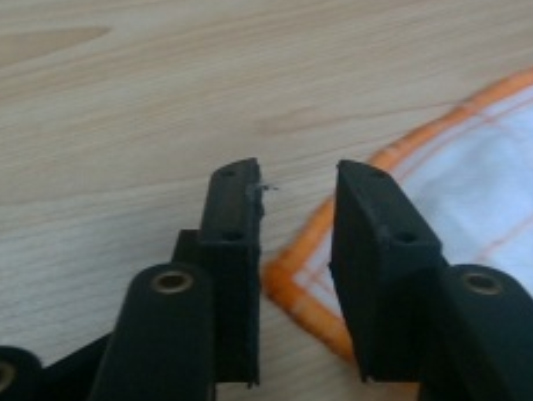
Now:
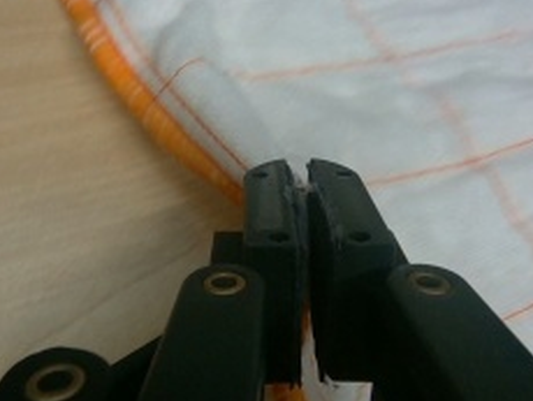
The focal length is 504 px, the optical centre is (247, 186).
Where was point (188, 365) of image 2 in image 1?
on the gripper
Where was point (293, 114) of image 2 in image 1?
hidden
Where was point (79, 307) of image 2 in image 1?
out of view
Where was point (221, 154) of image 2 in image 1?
hidden
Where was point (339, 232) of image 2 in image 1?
on the gripper
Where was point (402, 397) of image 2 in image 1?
on the gripper
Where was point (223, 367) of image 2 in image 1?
on the gripper
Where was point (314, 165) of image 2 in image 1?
on the gripper
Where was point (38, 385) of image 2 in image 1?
on the gripper
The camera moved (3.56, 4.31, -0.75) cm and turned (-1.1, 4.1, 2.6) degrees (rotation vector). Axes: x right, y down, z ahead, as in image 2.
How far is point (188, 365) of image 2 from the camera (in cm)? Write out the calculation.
Same point in image 1: it moves with the camera, so can't triangulate
Estimated depth ≈ 5.8 cm
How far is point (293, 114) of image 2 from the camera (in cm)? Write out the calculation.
Same point in image 1: hidden, so can't triangulate
Estimated depth ≈ 15.0 cm
